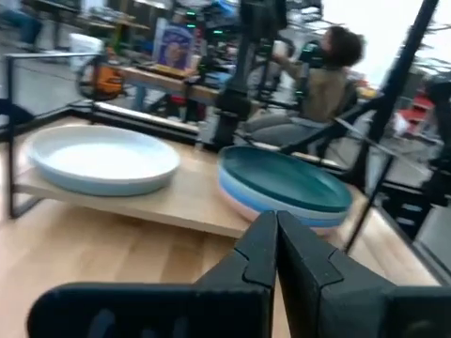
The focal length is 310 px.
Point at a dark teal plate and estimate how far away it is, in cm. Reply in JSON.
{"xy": [271, 172], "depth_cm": 45.9}
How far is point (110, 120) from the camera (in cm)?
70.5
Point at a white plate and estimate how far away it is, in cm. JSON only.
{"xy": [100, 154], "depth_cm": 43.5}
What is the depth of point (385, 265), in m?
0.463
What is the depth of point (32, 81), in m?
3.585
